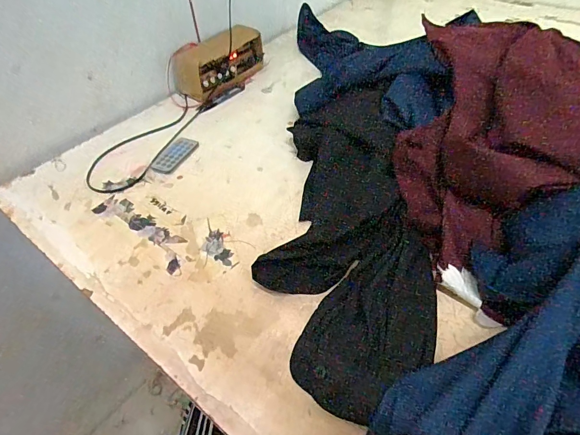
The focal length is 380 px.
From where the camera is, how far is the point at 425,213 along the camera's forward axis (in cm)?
44.8

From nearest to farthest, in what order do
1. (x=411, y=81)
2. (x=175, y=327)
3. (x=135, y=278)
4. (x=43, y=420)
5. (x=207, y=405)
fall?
(x=207, y=405) → (x=175, y=327) → (x=135, y=278) → (x=411, y=81) → (x=43, y=420)

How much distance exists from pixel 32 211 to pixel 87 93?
22.1cm

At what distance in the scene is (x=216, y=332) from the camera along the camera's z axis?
1.347 feet

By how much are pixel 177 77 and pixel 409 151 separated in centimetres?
48.2

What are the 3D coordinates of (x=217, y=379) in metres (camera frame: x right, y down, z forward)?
(-0.072, 0.160, 0.376)

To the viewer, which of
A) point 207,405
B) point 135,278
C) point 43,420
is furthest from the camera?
point 43,420

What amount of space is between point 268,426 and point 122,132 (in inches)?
21.62

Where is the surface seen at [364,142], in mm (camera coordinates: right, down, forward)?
(102, -103, 518)

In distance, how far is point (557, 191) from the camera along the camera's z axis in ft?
1.30

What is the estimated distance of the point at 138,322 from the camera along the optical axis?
41.8cm

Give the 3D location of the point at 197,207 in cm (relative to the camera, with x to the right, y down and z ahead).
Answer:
(-13.2, -1.4, 53.6)

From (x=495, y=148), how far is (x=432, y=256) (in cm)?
15.0

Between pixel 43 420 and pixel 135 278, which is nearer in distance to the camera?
pixel 135 278

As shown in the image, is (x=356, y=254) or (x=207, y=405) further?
(x=356, y=254)

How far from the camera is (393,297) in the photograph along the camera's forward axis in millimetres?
410

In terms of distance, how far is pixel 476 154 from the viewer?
1.483ft

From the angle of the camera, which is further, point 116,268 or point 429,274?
point 116,268

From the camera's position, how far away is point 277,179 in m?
0.57

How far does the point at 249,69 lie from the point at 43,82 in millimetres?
372

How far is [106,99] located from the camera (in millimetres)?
667

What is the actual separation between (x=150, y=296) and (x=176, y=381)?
0.11 metres

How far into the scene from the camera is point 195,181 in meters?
0.58
